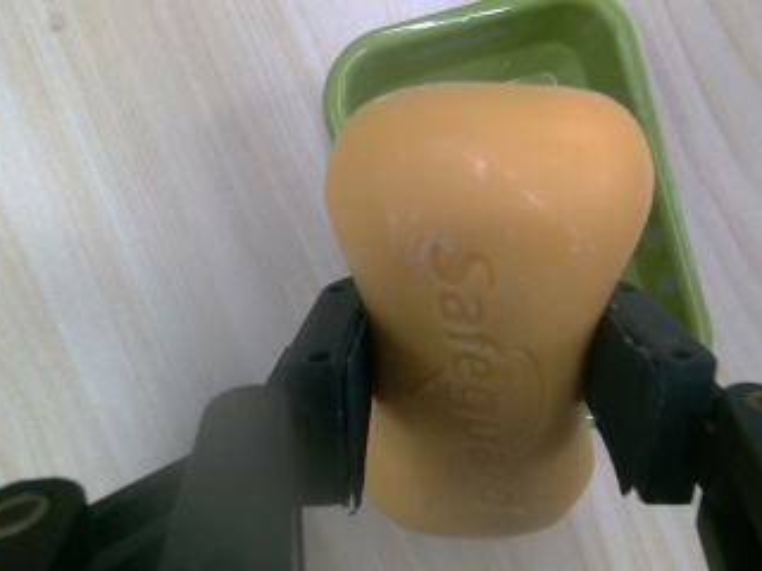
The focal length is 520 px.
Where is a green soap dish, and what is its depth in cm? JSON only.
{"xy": [560, 41], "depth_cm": 16.6}
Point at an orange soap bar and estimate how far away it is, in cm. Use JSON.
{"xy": [491, 177], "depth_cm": 6.8}
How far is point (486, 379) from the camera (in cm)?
7.8
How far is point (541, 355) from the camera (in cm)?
7.7
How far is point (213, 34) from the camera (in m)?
0.182
